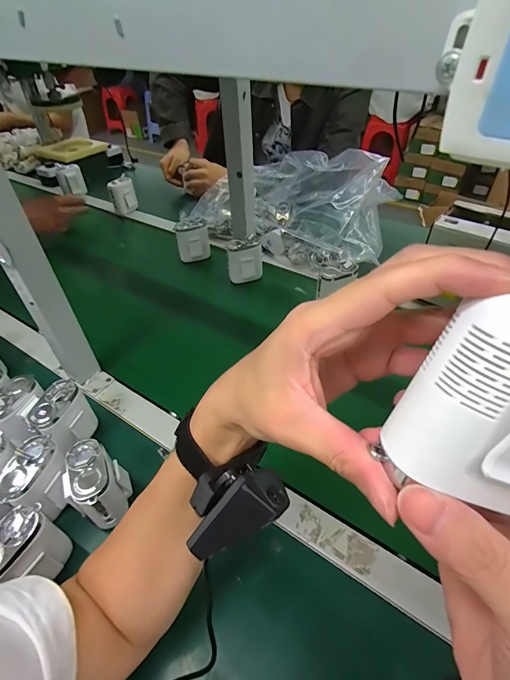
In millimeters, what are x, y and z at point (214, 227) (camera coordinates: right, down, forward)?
(-95, -264, 857)

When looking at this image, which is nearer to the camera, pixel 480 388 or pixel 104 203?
pixel 480 388

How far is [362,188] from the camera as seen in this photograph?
2.371 feet

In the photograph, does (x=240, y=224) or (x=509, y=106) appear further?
(x=240, y=224)

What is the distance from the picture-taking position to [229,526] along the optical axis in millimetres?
210

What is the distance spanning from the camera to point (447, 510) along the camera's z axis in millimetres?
133

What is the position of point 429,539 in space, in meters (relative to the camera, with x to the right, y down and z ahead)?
(0.064, 0.073, 0.134)

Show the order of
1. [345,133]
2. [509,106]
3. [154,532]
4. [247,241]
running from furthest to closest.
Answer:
[345,133] → [247,241] → [154,532] → [509,106]

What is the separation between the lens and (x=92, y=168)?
1248mm

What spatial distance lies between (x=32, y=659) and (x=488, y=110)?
1.131 feet

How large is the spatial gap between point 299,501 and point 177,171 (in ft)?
3.199

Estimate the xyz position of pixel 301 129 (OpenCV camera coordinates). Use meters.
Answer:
(0.128, -0.583, 1.007)

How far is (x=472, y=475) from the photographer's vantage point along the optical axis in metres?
0.132

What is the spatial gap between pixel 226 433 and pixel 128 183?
3.027ft

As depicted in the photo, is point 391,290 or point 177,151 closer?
point 391,290

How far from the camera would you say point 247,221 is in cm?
76.9

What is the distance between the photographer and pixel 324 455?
16.1cm

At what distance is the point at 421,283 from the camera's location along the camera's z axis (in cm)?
13.2

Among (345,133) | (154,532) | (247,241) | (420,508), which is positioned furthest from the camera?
(345,133)

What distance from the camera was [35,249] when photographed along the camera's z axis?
0.422m

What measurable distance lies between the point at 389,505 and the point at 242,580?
0.960 ft

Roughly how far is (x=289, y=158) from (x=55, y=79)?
80.7 centimetres

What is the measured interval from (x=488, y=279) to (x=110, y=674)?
352 mm
